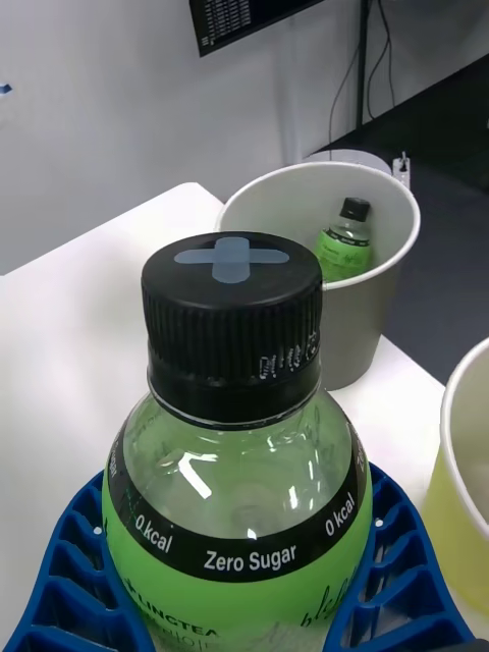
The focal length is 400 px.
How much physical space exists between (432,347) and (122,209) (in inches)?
55.42

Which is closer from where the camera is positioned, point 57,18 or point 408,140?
point 57,18

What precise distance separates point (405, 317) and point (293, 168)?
113.6 centimetres

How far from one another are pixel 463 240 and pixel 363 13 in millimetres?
1155

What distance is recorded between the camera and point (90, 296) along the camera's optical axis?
0.75 m

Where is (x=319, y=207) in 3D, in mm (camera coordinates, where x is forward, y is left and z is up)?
(515, -101, 157)

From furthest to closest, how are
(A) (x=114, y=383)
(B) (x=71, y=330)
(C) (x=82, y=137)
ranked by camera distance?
(C) (x=82, y=137), (B) (x=71, y=330), (A) (x=114, y=383)

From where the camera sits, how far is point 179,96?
1.64m

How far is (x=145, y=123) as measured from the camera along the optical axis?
1625 mm

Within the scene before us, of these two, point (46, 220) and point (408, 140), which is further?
point (408, 140)

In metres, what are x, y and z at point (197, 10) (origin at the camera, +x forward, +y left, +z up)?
(1.217, 0.134, 0.981)

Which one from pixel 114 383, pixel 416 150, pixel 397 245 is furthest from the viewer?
pixel 416 150

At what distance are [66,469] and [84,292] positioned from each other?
13.77 inches

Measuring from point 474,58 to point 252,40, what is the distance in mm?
1708

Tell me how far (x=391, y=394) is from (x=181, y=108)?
159.5 cm

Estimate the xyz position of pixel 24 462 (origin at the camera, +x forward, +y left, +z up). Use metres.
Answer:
(0.552, 0.300, -0.184)

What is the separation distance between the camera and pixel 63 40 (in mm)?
1311

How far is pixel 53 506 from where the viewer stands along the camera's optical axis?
1.658ft

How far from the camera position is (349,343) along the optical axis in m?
0.45

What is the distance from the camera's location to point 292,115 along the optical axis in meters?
2.01

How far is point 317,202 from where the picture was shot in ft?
1.67

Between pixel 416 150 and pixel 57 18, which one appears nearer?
pixel 57 18

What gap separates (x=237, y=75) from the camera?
1.72 meters
